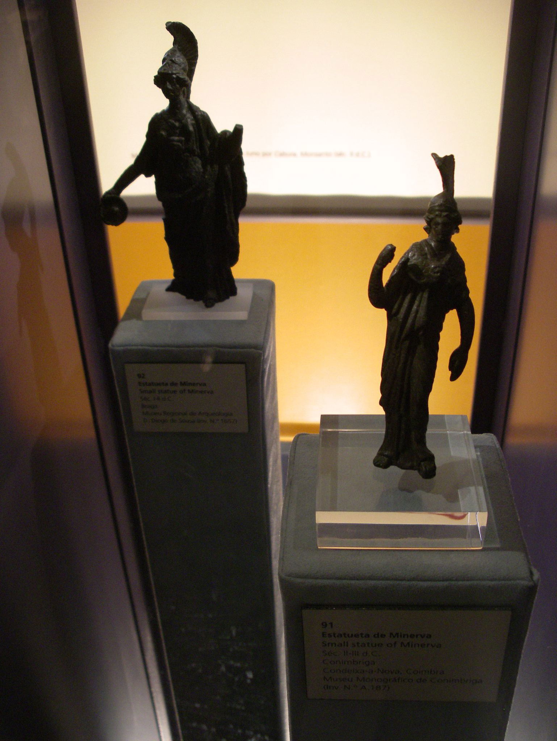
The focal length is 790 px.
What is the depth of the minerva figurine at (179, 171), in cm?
62.3
